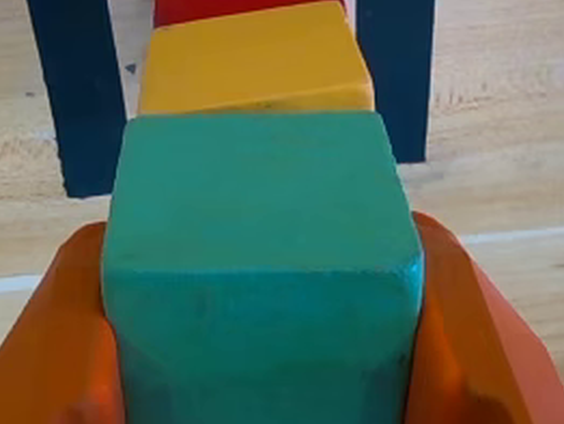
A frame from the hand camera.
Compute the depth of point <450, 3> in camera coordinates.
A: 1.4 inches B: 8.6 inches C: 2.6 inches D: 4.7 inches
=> B
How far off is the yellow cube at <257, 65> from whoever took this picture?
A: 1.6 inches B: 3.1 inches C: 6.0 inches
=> C
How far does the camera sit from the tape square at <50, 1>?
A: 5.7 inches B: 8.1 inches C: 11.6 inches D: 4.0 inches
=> B
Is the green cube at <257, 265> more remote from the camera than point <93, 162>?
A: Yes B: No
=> B
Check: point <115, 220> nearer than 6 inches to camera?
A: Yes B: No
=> A
